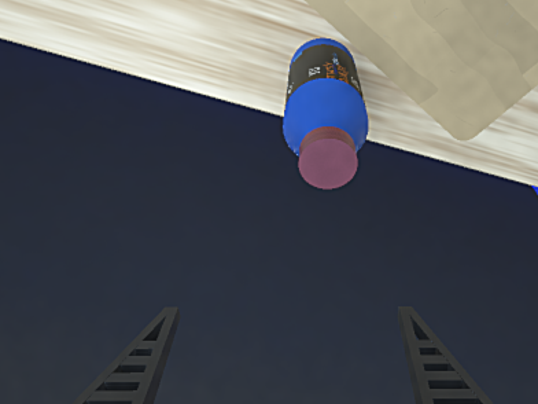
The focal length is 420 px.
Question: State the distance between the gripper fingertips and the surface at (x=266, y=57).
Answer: 23.4 centimetres

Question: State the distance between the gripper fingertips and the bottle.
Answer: 12.6 centimetres

